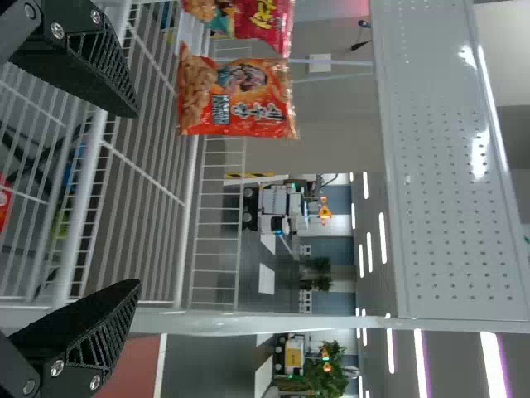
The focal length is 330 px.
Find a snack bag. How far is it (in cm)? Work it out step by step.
Pixel: (240, 97)
Edges: (178, 88), (291, 93)
Size in the image = √((291 - 178)² + (93 - 88)²) = 113 px
Actual size ≈ 20.1 cm
Distance from the camera = focal length · actual size / size in the image = 330 · 20.1 / 113 = 58.7 cm
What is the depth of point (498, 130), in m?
0.544
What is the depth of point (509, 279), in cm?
47.0
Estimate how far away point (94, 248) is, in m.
0.346
